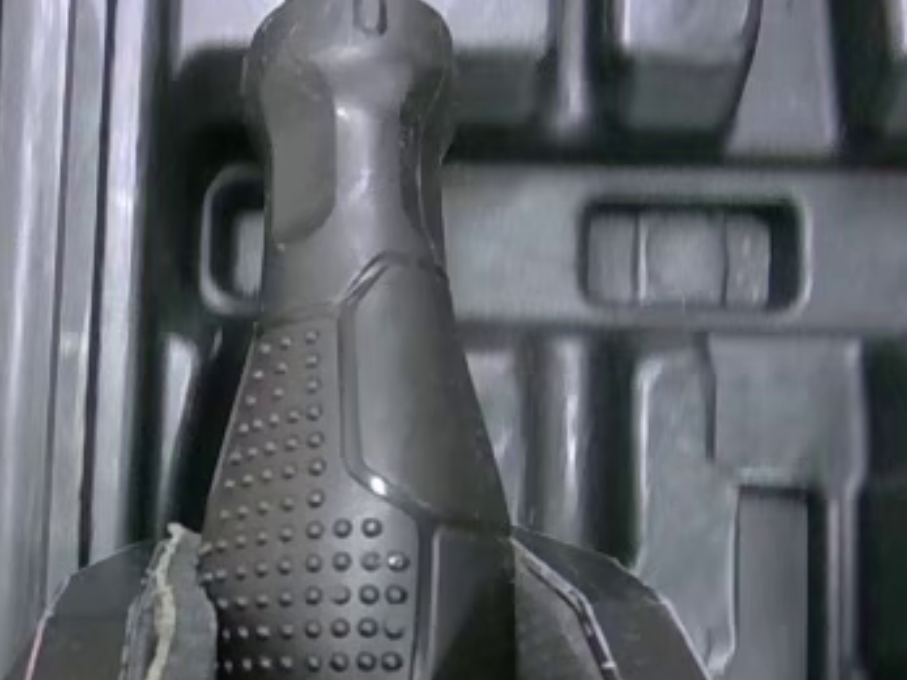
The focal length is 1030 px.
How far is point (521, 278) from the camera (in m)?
0.117
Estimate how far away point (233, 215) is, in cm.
11.6
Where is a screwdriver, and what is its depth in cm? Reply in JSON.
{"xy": [354, 540], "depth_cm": 8.1}
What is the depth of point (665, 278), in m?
0.115
